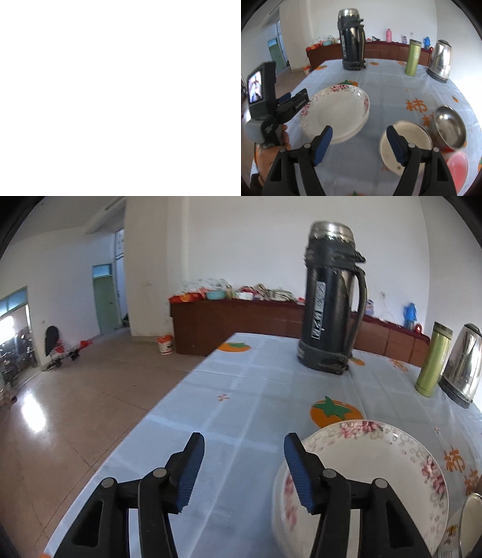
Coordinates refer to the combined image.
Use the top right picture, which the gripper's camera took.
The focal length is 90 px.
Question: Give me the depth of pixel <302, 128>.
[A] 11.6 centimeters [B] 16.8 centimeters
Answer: [B] 16.8 centimeters

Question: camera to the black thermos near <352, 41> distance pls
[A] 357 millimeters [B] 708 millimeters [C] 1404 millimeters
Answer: [A] 357 millimeters

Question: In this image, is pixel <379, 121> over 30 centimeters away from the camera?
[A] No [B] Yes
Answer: [A] No

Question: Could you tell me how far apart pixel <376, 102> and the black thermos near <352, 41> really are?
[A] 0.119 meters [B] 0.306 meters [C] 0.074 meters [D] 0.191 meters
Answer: [B] 0.306 meters

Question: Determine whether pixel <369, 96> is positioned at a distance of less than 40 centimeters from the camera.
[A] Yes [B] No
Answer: [A] Yes

